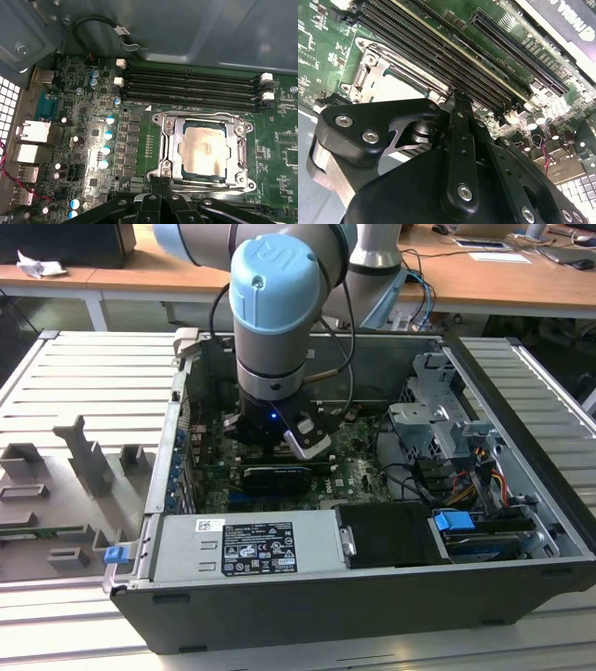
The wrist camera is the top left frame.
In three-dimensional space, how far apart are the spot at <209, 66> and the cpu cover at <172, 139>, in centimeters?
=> 9 cm
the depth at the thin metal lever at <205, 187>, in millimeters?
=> 170 mm
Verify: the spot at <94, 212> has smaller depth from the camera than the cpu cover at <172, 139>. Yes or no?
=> yes
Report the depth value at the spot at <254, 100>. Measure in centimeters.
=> 19 cm
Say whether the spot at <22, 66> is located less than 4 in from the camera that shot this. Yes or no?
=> no
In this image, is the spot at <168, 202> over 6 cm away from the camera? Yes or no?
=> yes
